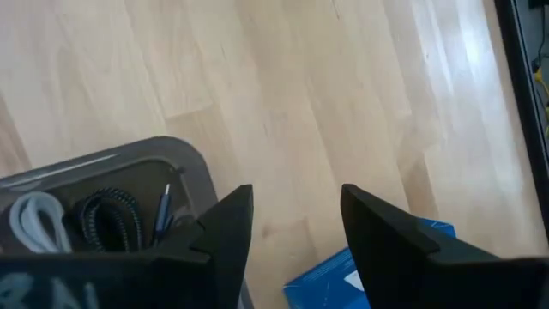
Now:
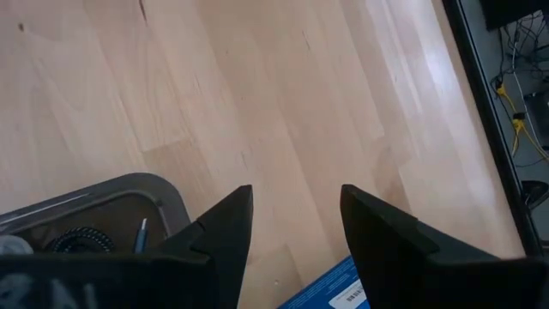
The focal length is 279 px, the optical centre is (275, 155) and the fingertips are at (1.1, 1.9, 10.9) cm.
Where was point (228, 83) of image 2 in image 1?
[253, 51]
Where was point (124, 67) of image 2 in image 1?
[149, 31]
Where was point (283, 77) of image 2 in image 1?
[310, 48]
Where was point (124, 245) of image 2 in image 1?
[149, 207]
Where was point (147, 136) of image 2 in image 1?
[170, 103]
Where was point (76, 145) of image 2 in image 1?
[102, 107]
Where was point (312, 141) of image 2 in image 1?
[336, 116]
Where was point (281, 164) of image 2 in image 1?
[303, 139]
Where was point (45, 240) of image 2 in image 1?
[74, 198]
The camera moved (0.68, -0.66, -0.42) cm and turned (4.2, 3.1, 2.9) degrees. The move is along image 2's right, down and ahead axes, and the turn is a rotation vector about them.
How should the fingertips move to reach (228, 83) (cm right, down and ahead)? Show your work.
Same point in image 1: (253, 51)
Lens distortion: small
With the camera's turn undone = (253, 51) rotated by (-4.2, -3.1, -2.9) degrees = (234, 75)
Shift in y = 75 - 83 = -8 px, too small to triangulate
Estimated depth ≈ 28.0 cm
Right of the camera = (x - centre x) * depth / focal length = (228 - 275) * 28.0 / 279 = -4.7 cm
Down from the camera = (y - centre y) * depth / focal length = (83 - 155) * 28.0 / 279 = -7.2 cm
From the fingertips = (right, down, depth) - fingertips = (-4.7, -7.2, 28.0) - (1.1, 1.9, 10.9) = (-5.8, -9.1, 17.1) cm
Between the fingers? no
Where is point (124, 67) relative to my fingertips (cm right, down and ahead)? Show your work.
Same point in image 1: (149, 31)
Lens distortion: small
With the camera's turn undone = (149, 31) rotated by (-4.2, -3.1, -2.9) degrees = (129, 59)
Shift in y = 59 - 67 = -8 px, too small to triangulate
Estimated depth ≈ 23.9 cm
Right of the camera = (x - centre x) * depth / focal length = (124 - 275) * 23.9 / 279 = -12.9 cm
Down from the camera = (y - centre y) * depth / focal length = (67 - 155) * 23.9 / 279 = -7.5 cm
From the fingertips = (right, down, depth) - fingertips = (-12.9, -7.5, 23.9) - (1.1, 1.9, 10.9) = (-14.0, -9.4, 13.0) cm
Between the fingers? no
